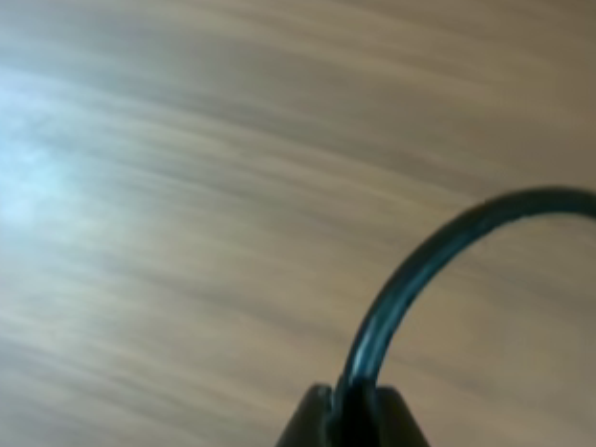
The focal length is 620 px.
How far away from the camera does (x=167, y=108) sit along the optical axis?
14.29 inches

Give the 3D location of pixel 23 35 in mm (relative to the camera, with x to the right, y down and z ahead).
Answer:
(-162, -113, 380)

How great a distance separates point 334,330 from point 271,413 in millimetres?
53

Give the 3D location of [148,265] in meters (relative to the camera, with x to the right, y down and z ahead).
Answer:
(-0.080, 0.022, 0.350)

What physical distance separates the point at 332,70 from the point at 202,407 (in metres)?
0.198

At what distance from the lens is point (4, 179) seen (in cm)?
36.7

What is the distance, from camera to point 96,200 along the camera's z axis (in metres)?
0.359

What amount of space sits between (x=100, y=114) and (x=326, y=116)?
0.428 ft

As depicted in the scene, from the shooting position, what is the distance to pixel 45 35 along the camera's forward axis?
1.241ft

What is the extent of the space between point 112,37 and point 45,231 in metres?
0.119

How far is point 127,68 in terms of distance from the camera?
370mm

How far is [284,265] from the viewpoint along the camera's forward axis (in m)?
0.342

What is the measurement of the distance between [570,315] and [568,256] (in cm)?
3.2

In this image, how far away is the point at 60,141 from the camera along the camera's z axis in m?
0.367

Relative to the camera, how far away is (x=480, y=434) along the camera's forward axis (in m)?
0.318

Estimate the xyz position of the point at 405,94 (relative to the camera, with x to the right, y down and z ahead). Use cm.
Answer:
(6.2, -7.4, 34.9)

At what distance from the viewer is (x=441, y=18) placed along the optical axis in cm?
35.4

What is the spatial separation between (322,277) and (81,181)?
0.147m

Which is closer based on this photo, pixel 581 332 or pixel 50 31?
pixel 581 332

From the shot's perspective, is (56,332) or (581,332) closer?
(581,332)

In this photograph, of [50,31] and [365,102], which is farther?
[50,31]

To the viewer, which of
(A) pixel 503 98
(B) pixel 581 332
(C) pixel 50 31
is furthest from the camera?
(C) pixel 50 31

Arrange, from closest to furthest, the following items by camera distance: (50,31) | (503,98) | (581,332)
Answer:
(581,332) → (503,98) → (50,31)
